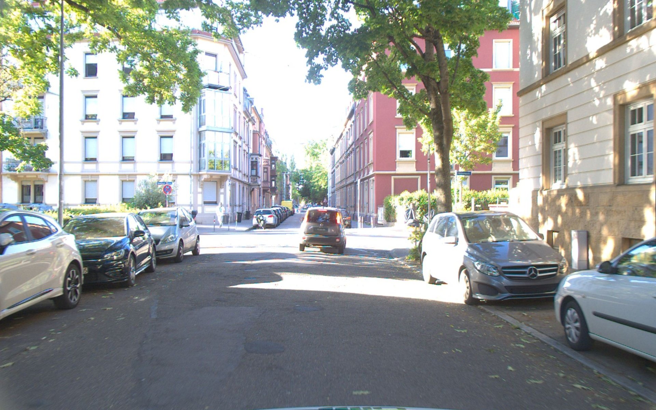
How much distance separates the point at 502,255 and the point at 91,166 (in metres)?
42.5

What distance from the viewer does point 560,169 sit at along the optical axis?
1595cm

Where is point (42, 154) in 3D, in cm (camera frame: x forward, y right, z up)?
(3981, -2095, 326)

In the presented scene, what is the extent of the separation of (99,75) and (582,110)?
40.7 meters

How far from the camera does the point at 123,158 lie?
44.9 metres

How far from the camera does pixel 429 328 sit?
732 centimetres

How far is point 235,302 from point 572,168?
10170 millimetres

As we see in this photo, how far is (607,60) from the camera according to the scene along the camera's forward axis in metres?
13.0

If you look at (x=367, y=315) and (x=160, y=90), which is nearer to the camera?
(x=367, y=315)

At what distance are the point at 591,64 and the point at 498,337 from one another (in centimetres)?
930

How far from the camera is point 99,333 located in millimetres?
6805

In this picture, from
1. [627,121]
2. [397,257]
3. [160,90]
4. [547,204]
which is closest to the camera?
[627,121]

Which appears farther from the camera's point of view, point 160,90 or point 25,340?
point 160,90

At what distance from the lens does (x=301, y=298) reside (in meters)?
9.24

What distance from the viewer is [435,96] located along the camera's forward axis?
1745 cm

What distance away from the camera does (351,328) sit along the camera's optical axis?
6.83m

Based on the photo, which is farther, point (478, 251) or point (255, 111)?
point (255, 111)

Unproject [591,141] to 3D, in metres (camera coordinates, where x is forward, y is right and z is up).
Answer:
(13.71, 6.43, 1.43)

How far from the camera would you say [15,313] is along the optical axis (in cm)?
689

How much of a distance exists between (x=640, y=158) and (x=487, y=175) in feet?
97.2

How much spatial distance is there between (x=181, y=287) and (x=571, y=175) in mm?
10396

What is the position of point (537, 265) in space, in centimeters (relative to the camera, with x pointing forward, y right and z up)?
(917, 339, -101)

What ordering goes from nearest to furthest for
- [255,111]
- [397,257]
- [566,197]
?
1. [566,197]
2. [397,257]
3. [255,111]
